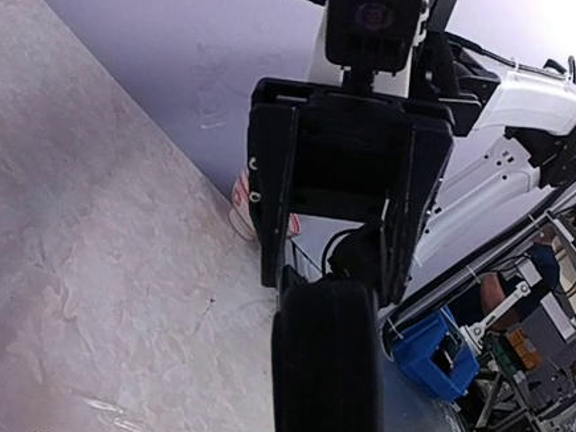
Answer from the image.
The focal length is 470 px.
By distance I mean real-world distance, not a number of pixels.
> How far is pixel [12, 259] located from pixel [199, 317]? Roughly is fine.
Just about 18 cm.
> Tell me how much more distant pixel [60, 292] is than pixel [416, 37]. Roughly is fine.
10 cm behind.
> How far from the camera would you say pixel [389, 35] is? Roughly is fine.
About 17 cm from the camera.
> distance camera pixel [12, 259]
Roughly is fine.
25 cm.
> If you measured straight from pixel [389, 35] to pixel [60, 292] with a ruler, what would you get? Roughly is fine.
Roughly 24 cm in a straight line.
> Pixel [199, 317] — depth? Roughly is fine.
40 cm or so.
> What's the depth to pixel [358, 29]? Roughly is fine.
Depth: 17 cm.
